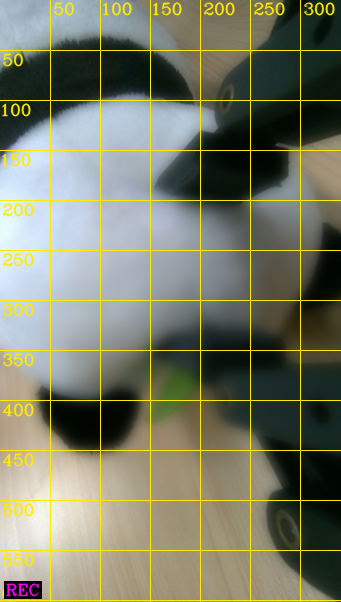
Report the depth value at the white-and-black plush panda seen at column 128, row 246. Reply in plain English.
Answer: Its depth is about 0.082 m.
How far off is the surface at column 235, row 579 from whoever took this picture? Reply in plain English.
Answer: I'd say 0.123 m.
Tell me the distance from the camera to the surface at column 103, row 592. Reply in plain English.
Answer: Roughly 0.154 m from the viewpoint.
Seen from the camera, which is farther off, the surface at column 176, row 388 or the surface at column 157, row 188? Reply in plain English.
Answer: I think the surface at column 176, row 388.
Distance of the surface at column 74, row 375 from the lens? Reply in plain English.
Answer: The surface at column 74, row 375 sits about 0.089 m away.
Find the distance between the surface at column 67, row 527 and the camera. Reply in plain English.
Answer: It's about 0.179 m away.
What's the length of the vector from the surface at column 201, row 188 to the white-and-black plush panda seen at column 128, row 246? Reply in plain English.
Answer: Around 0.024 m.
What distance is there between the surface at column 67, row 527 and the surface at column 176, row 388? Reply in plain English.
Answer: Straight line: 0.131 m.
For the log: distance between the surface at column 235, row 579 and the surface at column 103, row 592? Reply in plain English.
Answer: They're about 0.076 m apart.
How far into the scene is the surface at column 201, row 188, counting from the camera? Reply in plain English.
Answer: Maybe 0.080 m.
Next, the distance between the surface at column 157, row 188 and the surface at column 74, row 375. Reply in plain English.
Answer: Around 0.060 m, point to point.
